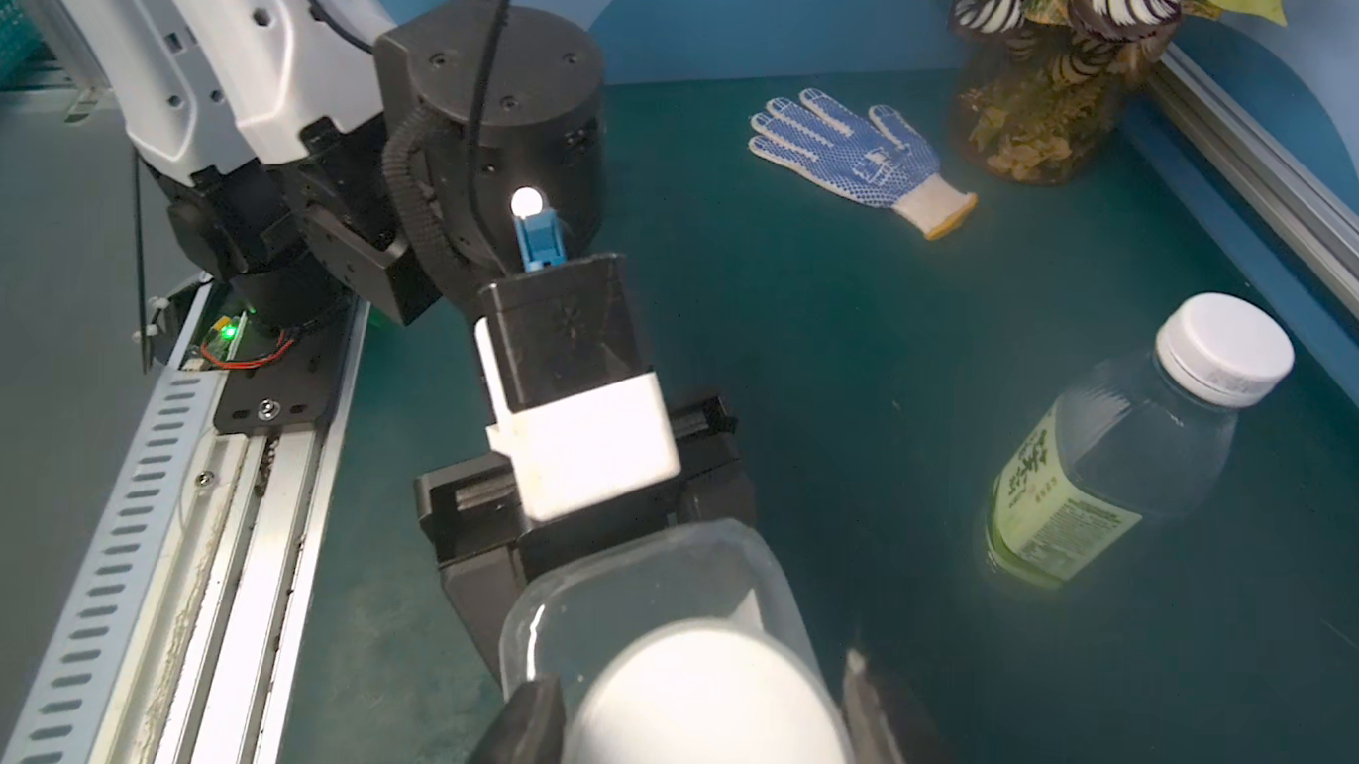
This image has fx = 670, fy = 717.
**Question:** Out of the white cap located at x=1224, y=351 and the slim bottle located at x=1118, y=463, which one is the farther away?
**Answer:** Of the white cap located at x=1224, y=351 and the slim bottle located at x=1118, y=463, the one sitting further away is the slim bottle.

**Question:** How long is the slim bottle located at x=1118, y=463?
**Answer:** The span of the slim bottle located at x=1118, y=463 along its longest direction is 17.3 cm.

